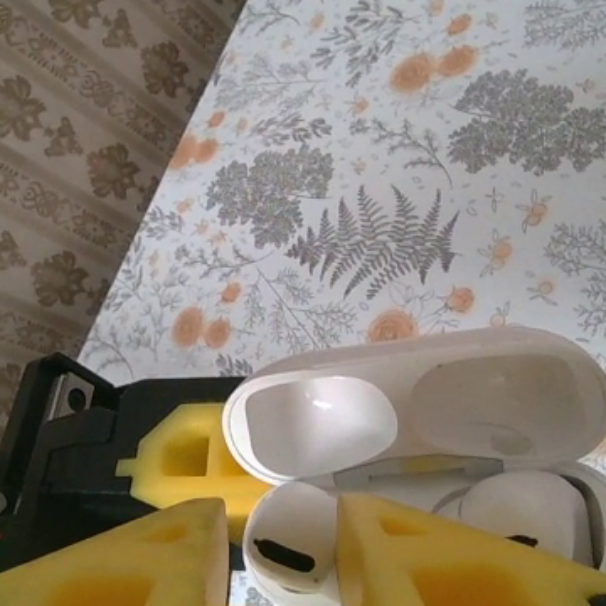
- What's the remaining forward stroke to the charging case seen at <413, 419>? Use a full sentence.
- Measured along the approach axis, the fingertips are short of the charging case seen at <413, 419> by 13 mm.
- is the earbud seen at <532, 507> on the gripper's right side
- Yep
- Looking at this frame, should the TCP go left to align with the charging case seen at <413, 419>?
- Nope
